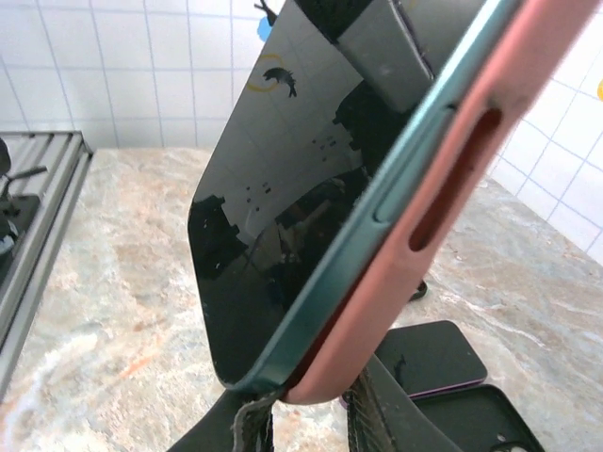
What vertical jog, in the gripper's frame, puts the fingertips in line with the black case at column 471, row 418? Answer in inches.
down: 8.4 inches

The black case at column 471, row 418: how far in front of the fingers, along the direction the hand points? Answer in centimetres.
14.2 centimetres

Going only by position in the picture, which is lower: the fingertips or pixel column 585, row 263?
the fingertips

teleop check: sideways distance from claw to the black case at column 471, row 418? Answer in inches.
right: 5.5 inches

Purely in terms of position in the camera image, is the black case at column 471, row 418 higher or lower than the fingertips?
lower

